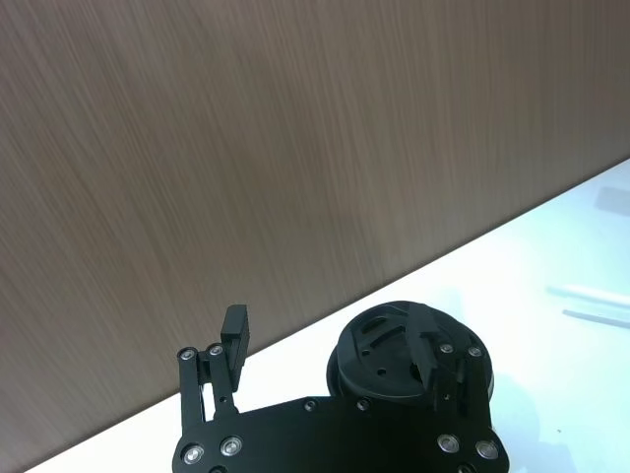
The range from the camera to the surface at (602, 213) is 0.469 meters.
The range from the camera to the surface at (535, 168) is 0.504 meters.
The range from the camera to the surface at (588, 246) is 0.419 meters.
The range from the camera to the surface at (555, 221) is 0.480 meters.
The range from the camera to the surface at (398, 54) is 0.374 meters.
The range from the camera to the surface at (554, 228) is 0.467 meters.
The range from the camera to the surface at (198, 433) is 0.128 meters.
